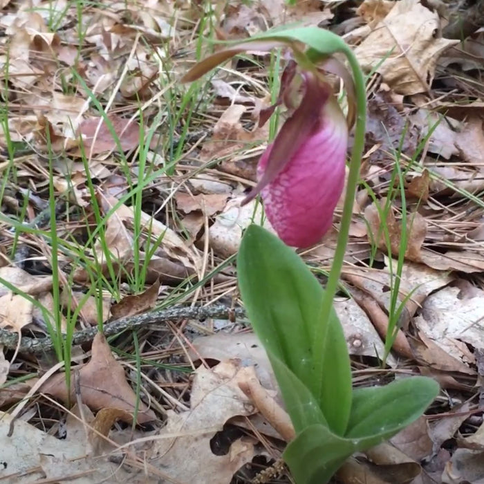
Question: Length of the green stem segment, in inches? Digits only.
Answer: 5.0

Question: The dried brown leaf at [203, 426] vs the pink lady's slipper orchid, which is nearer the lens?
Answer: pink lady's slipper orchid

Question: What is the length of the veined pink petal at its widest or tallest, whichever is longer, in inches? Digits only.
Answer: 2.1

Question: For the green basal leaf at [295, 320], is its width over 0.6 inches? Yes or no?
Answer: yes

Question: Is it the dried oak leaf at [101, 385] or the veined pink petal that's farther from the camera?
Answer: dried oak leaf

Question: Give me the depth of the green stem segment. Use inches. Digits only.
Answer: 13.0

